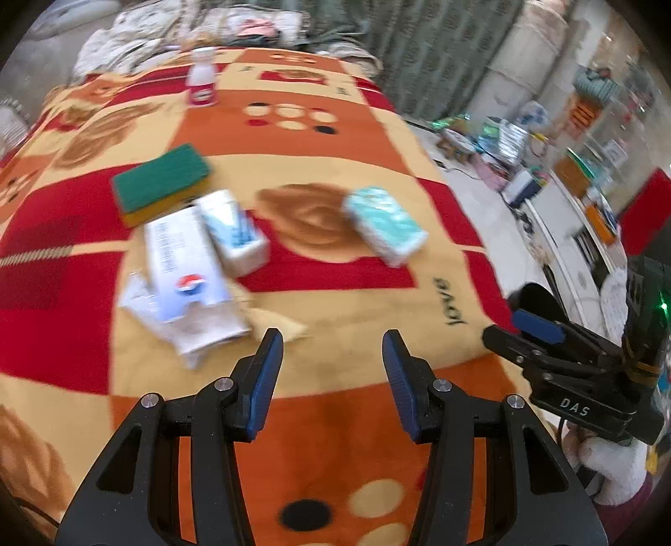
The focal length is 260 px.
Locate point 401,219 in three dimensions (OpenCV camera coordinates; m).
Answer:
(0.067, -0.053, 0.240)

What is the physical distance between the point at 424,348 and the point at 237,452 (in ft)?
0.531

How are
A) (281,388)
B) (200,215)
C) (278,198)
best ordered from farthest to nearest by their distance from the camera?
(278,198) → (200,215) → (281,388)

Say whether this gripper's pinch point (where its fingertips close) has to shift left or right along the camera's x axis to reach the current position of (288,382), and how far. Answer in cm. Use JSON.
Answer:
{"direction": "left", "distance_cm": 2.9}

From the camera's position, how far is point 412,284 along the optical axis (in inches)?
9.09

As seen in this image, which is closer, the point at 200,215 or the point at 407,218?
the point at 200,215

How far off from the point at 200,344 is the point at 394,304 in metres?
0.154

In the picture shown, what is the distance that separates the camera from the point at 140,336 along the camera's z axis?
0.472 ft

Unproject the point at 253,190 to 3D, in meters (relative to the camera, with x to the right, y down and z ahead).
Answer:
(-0.080, -0.085, 0.243)

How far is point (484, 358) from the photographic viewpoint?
0.206 m

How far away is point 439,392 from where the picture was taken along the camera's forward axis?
0.074 meters

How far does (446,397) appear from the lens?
71mm

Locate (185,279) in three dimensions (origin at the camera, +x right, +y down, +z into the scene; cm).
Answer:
(-9.3, 0.3, 14.5)

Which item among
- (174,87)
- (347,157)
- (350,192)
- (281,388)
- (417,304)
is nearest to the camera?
(281,388)

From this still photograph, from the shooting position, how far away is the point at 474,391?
0.186 meters

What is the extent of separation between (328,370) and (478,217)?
144.0 cm

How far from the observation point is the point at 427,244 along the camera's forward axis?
0.267m

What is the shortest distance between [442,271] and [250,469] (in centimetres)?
24.4

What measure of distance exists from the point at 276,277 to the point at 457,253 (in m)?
0.203

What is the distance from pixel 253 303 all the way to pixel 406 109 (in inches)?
91.02

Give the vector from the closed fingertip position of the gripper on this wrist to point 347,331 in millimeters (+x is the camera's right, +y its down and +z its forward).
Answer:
(12, 8, 60)

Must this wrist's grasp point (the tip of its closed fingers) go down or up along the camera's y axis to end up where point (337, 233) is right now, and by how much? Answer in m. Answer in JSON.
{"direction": "up", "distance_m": 0.073}

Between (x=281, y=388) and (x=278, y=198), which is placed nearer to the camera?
(x=281, y=388)

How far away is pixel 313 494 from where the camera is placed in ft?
0.396

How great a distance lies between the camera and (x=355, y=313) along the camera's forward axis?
201 mm

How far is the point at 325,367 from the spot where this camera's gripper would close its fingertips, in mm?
51

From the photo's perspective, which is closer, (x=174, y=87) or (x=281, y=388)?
(x=281, y=388)
